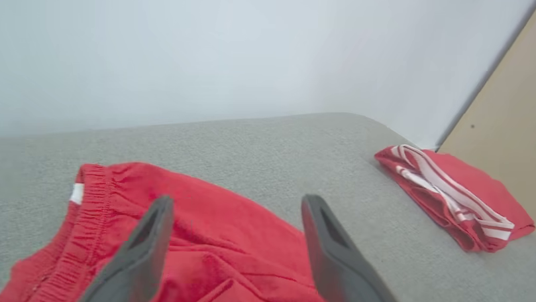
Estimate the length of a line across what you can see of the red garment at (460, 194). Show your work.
Real span ≈ 14.8 cm
Edge pixels: (413, 147), (507, 241)
Apparent span = √((507 − 413)² + (241 − 147)²) = 133 px
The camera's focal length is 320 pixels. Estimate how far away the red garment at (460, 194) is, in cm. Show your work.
Depth = focal length × real span / apparent span = 320 × 14.8 / 133 = 35.6 cm
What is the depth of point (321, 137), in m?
0.525
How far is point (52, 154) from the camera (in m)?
0.309
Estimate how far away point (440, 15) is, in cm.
77.7
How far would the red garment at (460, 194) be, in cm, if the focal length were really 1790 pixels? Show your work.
Depth = focal length × real span / apparent span = 1790 × 14.8 / 133 = 199.2 cm
